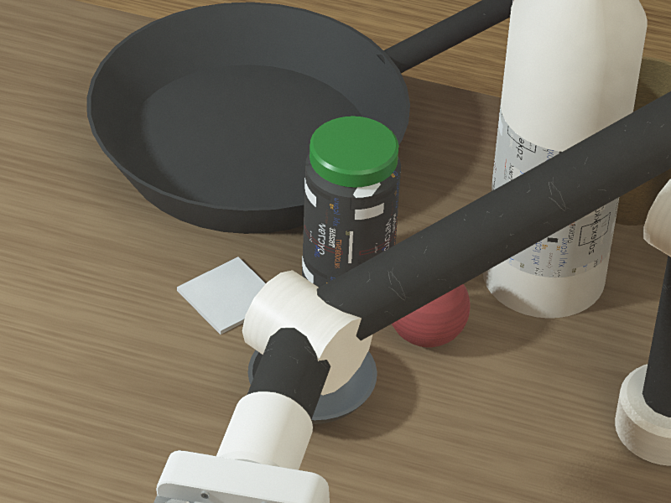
How far from the camera would you say the tile at pixel x=223, y=294 is? Tell me briefly. Close to 158 cm.
Tell me how much more distant the pan at pixel x=249, y=103 is than the jar at pixel x=349, y=196. Tell me briefly. By about 23 cm.
Depth to the surface at x=413, y=381, please. Tell me briefly. Somewhere near 154 cm.
